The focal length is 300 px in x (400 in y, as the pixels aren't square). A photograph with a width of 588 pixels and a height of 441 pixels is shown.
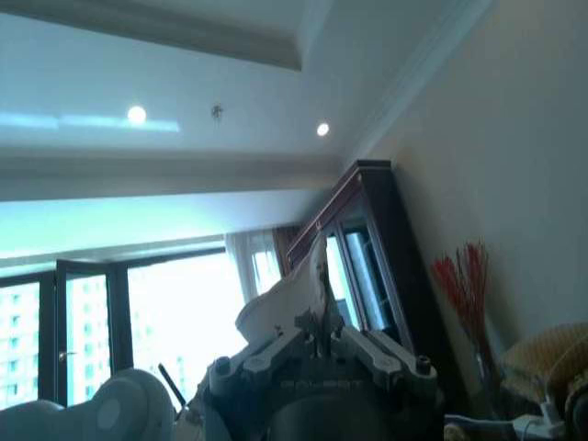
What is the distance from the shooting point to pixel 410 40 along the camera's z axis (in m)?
2.363

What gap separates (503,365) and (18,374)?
3689 mm

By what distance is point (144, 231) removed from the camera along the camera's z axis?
2926 mm

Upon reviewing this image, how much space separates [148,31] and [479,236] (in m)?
2.403

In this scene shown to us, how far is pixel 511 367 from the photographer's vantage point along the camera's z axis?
1.625 m

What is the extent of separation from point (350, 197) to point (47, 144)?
2321 millimetres

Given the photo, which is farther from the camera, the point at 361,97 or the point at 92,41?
the point at 361,97

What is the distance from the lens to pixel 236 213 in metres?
3.234

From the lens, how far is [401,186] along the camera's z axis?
2.760 metres

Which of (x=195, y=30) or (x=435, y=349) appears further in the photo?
(x=435, y=349)

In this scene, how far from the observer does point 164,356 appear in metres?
3.184

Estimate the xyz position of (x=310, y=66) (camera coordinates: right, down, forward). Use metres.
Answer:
(0.109, -0.893, 2.252)

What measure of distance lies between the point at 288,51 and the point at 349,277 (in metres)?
1.561

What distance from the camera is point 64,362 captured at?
2687mm

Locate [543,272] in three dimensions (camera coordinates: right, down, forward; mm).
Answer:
(1529, 223, 1834)

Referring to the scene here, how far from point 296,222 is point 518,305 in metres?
2.553

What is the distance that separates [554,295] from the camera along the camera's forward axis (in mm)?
1793

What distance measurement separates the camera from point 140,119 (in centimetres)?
212.8

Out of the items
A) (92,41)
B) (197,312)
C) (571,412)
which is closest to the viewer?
(571,412)

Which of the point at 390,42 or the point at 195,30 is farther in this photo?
the point at 390,42

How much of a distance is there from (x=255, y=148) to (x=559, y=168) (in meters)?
2.238

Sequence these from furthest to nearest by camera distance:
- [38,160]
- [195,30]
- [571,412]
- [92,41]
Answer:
[38,160] > [195,30] > [92,41] > [571,412]

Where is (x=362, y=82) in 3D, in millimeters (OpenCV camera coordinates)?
(566, -917, 2567)
